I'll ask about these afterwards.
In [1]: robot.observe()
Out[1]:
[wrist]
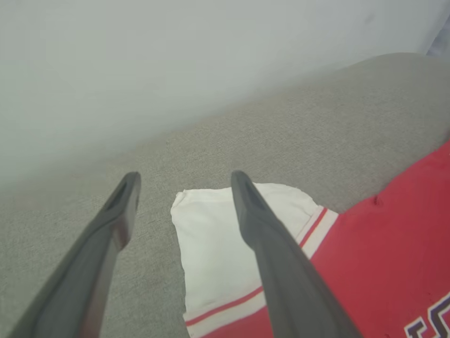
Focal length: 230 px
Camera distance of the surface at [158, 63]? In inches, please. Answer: 15.9in
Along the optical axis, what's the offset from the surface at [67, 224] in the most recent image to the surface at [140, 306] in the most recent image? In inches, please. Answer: -2.1in
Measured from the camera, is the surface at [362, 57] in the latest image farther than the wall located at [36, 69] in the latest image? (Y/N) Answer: Y
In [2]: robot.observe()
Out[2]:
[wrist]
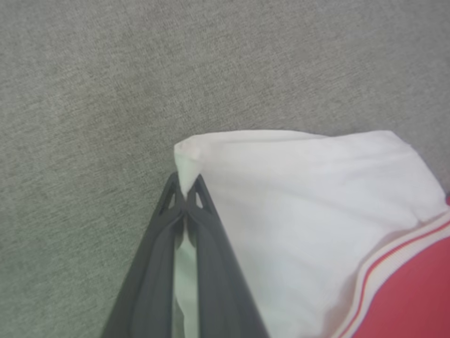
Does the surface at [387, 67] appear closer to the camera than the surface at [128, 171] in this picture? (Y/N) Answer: N
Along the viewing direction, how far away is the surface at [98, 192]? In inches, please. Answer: 4.1in
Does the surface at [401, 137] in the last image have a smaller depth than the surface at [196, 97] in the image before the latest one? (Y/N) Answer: Y
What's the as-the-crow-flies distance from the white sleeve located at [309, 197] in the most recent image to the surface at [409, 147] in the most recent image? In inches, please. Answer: 2.8in
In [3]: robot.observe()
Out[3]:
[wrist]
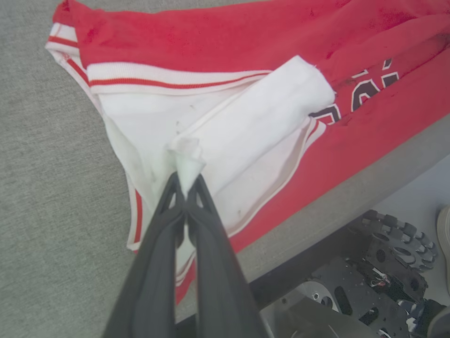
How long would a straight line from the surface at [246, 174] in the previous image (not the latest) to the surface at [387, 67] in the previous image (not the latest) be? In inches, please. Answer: 4.4in
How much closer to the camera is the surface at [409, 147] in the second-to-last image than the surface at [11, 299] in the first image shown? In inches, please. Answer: 1.6in
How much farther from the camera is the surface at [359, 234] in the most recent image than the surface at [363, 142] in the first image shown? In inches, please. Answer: 7.5in
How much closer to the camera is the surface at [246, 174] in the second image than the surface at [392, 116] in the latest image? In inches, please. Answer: 4.6in
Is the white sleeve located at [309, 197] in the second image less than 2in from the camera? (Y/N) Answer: N
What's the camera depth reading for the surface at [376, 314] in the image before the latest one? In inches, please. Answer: 5.2in
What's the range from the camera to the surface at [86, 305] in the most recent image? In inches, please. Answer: 5.5in
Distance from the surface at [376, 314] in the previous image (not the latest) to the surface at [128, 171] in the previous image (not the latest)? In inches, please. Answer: 6.0in
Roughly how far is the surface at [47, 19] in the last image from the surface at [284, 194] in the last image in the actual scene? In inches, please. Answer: 8.5in
